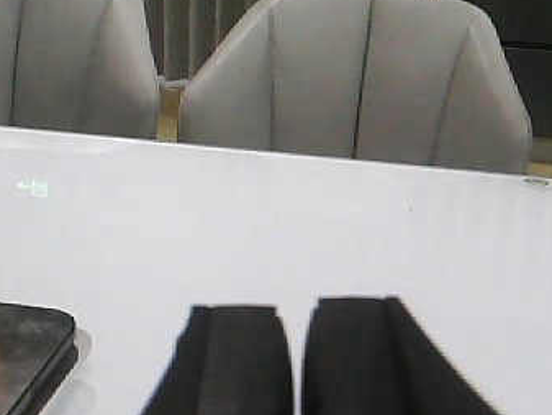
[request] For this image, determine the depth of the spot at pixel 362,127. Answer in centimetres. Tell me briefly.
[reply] Its depth is about 117.5 centimetres.
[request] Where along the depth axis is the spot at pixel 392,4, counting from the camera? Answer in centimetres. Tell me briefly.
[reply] It's 116.4 centimetres away.
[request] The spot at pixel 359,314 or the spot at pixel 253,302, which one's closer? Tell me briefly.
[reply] I'd say the spot at pixel 359,314.
